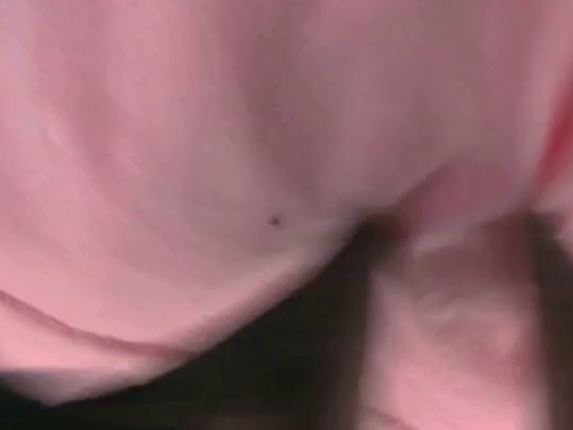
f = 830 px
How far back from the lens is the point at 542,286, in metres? around 0.106 metres
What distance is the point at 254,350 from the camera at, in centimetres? around 9.1 centimetres
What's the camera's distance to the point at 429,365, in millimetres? around 150 millimetres
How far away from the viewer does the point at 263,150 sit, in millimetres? around 129 millimetres
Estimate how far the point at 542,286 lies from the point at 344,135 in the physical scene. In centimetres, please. around 3.8 centimetres
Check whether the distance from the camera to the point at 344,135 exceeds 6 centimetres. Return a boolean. true
